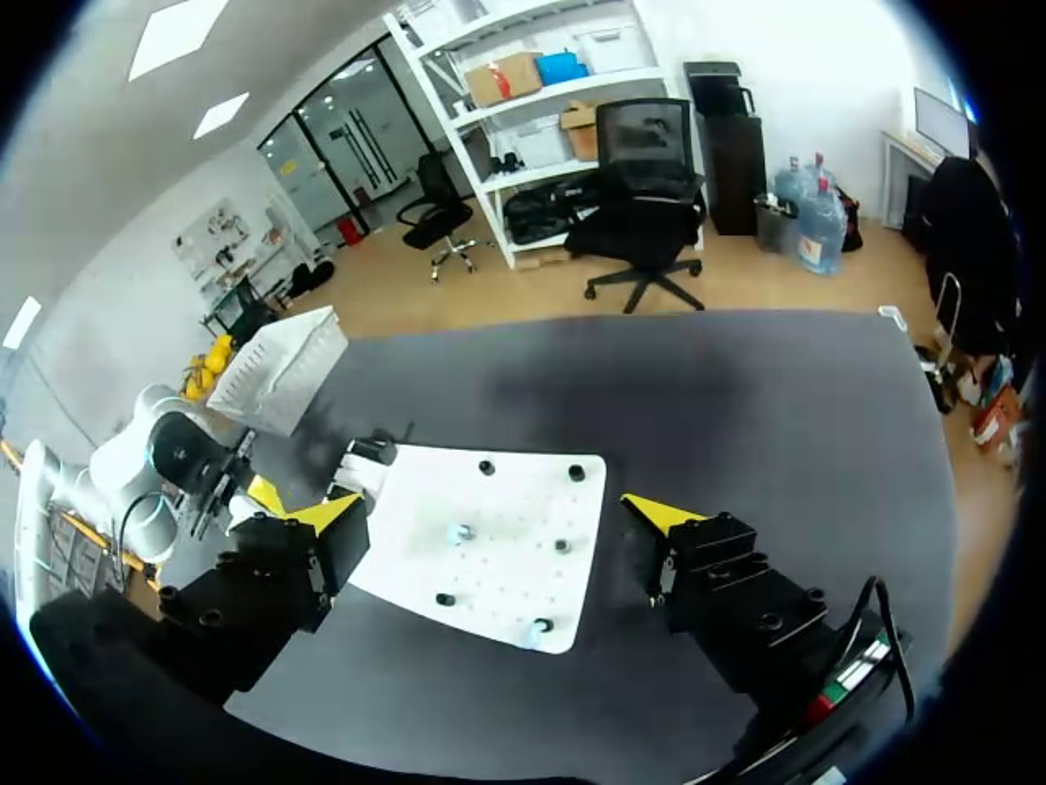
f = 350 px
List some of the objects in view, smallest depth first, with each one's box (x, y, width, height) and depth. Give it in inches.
1. white pegboard: [350, 445, 256, 209], 9.8 in
2. white plastic basket: [208, 306, 140, 131], 25.5 in
3. cardboard box: [561, 100, 37, 62], 47.9 in
4. black office chair: [565, 98, 141, 216], 49.7 in
5. white plastic basket: [507, 116, 63, 52], 55.4 in
6. white metal shelf: [482, 160, 116, 33], 61.1 in
7. cardboard box: [515, 247, 57, 23], 77.4 in
8. black office chair: [397, 154, 95, 131], 82.1 in
9. black office chair: [229, 278, 50, 70], 91.6 in

